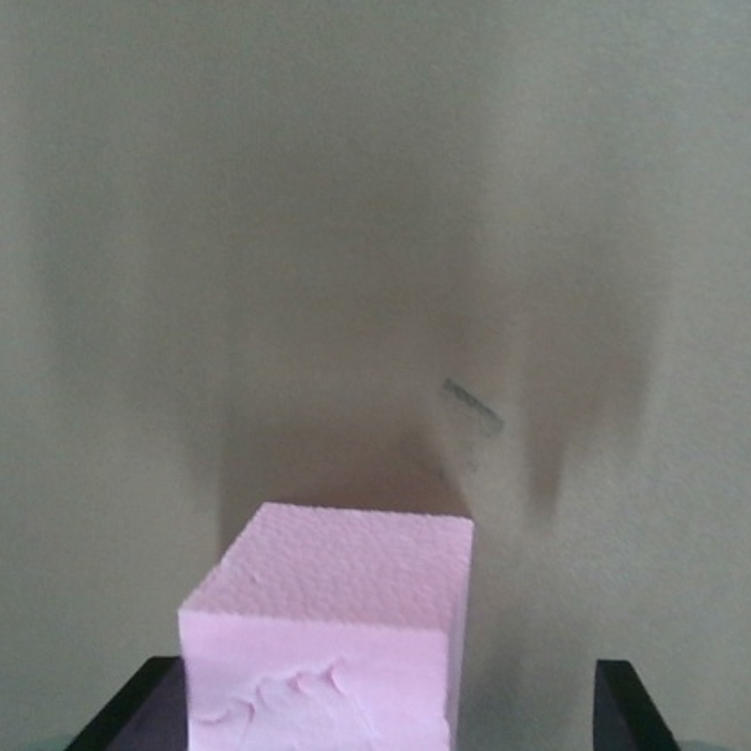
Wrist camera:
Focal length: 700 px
the row pink cube at x=332, y=699 sideways correction: 1.1 centimeters to the left.
camera depth of the row pink cube at x=332, y=699: 14.5 centimeters.
wrist image vertical delta from the gripper's centerline to the row pink cube at x=332, y=699: 0.9 centimeters up.
